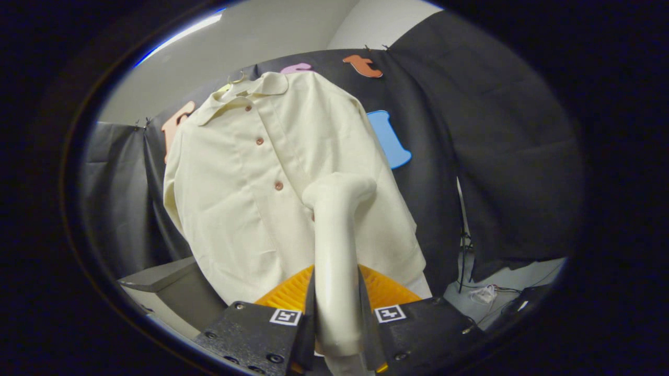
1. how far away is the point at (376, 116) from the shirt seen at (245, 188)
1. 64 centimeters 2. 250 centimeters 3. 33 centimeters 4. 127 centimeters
1.
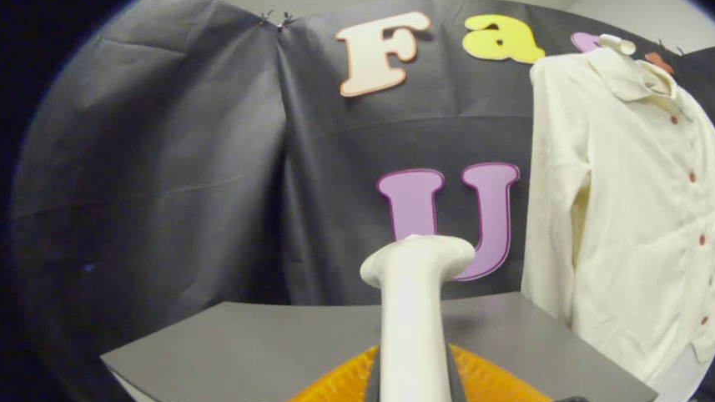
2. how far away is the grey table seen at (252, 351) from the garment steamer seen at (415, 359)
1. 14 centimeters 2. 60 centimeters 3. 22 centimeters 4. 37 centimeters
3.
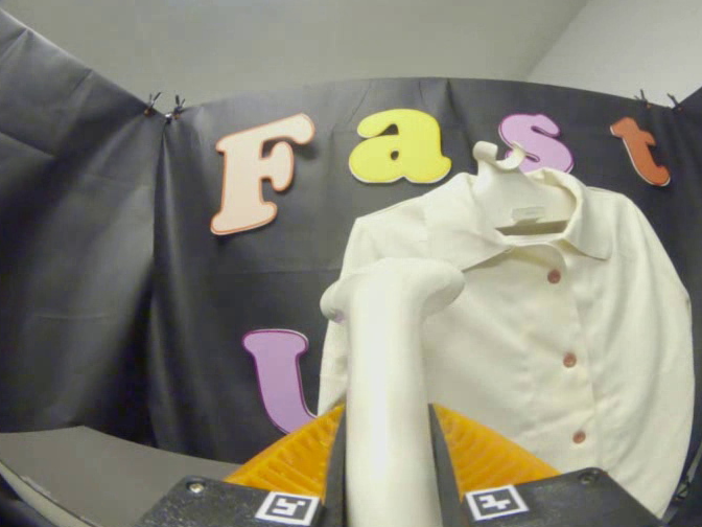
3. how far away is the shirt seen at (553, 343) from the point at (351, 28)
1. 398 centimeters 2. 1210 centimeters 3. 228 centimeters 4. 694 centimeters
3.
